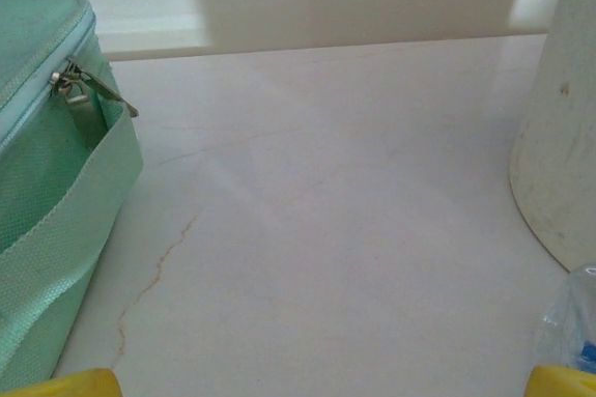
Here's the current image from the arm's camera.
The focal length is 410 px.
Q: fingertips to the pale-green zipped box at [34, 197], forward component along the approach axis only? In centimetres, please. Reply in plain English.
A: I'd say 7.3 cm.
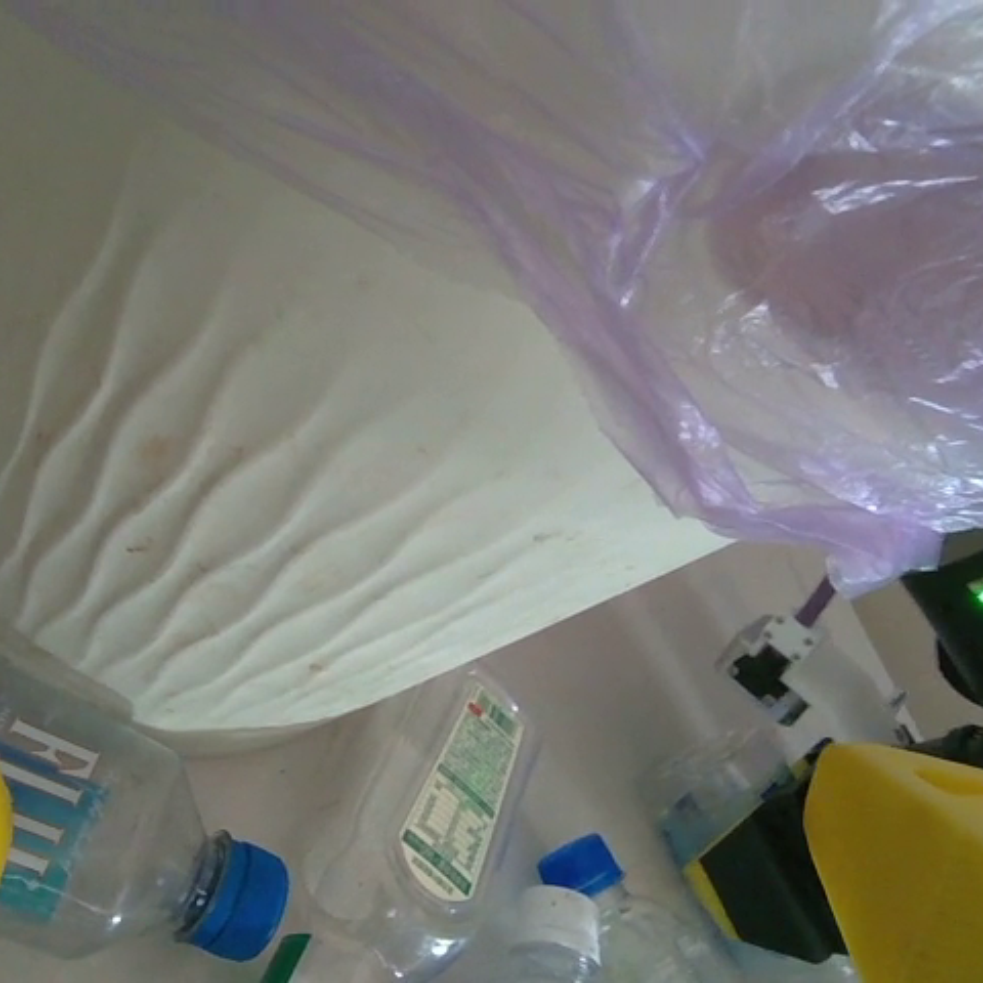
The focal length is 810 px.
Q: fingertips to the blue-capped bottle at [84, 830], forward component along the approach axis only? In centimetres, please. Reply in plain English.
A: I'd say 7.5 cm.
